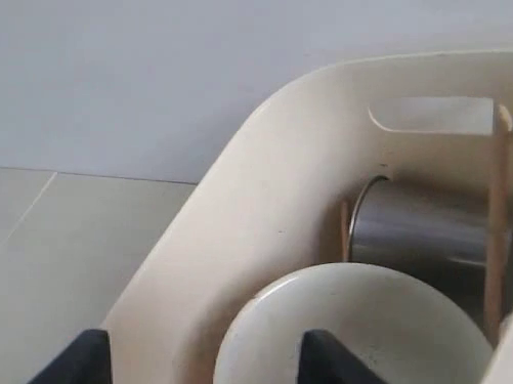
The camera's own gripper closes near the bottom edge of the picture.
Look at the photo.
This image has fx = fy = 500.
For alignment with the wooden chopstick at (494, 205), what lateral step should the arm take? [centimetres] 15.5 cm right
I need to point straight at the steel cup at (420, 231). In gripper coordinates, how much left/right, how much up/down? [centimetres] 12.3 cm right, then 3.0 cm down
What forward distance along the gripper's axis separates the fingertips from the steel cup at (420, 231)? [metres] Approximately 0.165 m
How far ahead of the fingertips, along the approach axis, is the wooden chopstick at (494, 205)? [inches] Approximately 6.1 in
